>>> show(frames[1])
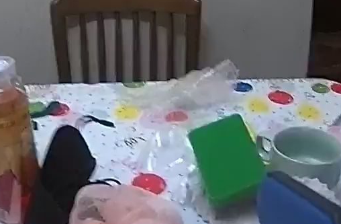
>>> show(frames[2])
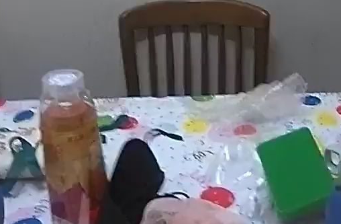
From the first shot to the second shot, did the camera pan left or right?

left

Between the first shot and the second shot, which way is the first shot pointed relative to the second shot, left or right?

right

